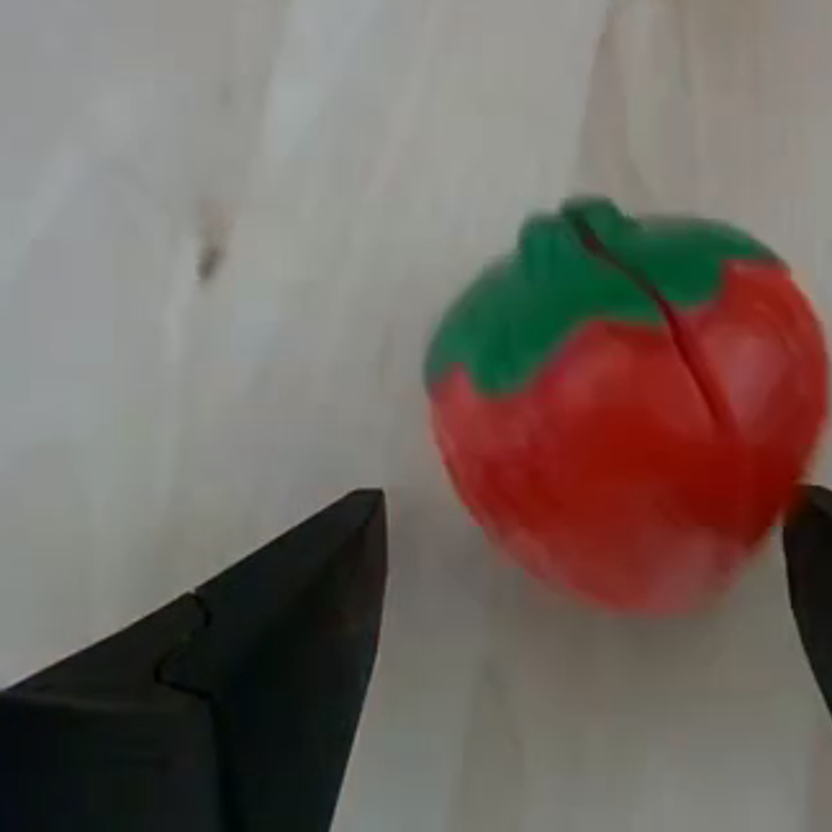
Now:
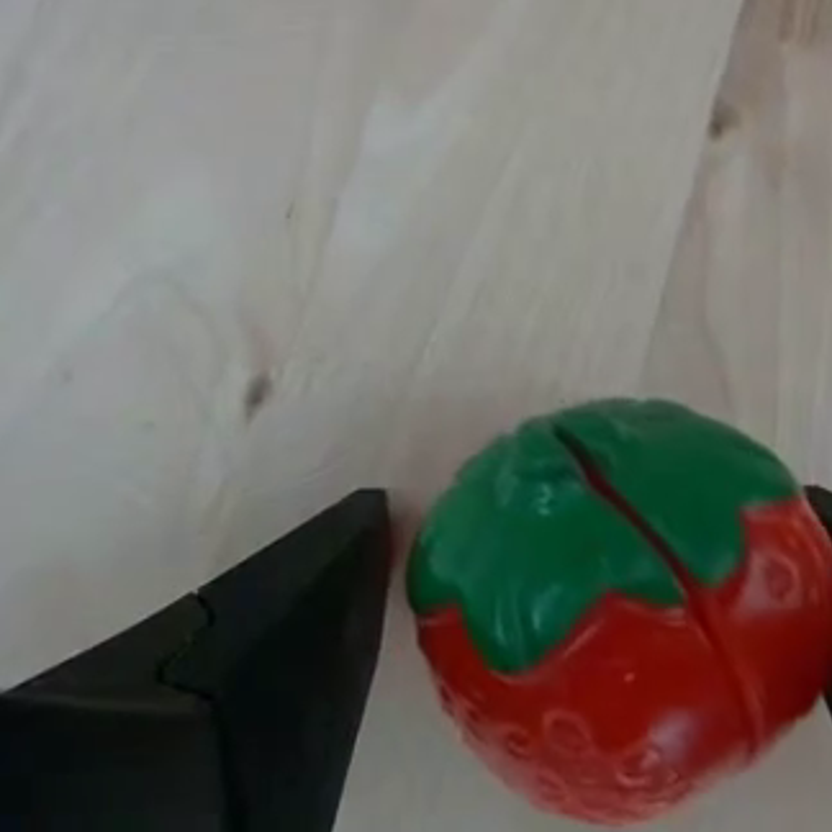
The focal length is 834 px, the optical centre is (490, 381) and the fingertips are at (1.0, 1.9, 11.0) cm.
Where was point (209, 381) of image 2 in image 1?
[166, 256]
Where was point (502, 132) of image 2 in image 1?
out of view
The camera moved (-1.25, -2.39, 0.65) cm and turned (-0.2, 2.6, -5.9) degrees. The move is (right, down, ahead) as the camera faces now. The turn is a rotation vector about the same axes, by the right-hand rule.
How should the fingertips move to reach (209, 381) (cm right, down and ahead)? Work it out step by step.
In image 1: (166, 256)
Lens distortion: small
Corrected for the turn = (166, 256) rotated by (0.2, -2.6, 5.9) degrees = (137, 215)
Shift in y = 215 - 381 = -166 px
Pixels from centre = 215 - 381 = -166 px
Depth = (focal length × move down - pixels from centre × move ahead) / shift = (834 × (-2.39) - (-166) × 0.65) / (-166) = (-1993.26 - (-107.9)) / (-166) = -1885.36 / (-166) = 11.4 cm
Right of the camera = (x - centre x) × depth / focal length = (209 - 490) × 11.4 / 834 = -3.8 cm
Down from the camera = (y - centre y) × depth / focal length = (381 - 381) × 11.4 / 834 = 0.0 cm
Offset = (right, down, depth) - fingertips = (-3.8, 0.0, 11.4) - (1.0, 1.9, 11.0) = (-4.8, -1.9, 0.4) cm
Between the fingers? maybe
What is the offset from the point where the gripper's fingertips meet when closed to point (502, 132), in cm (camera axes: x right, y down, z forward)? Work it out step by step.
In image 1: out of view, so can't triangulate
Depth ≈ 11.7 cm
Right of the camera = (x - centre x) × depth / focal length = (502 - 490) × 11.7 / 834 = 0.2 cm
Down from the camera = (y - centre y) × depth / focal length = (132 - 381) × 11.7 / 834 = -3.5 cm
Offset = (right, down, depth) - fingertips = (0.2, -3.5, 11.7) - (1.0, 1.9, 11.0) = (-0.8, -5.4, 0.7) cm
Between the fingers? no
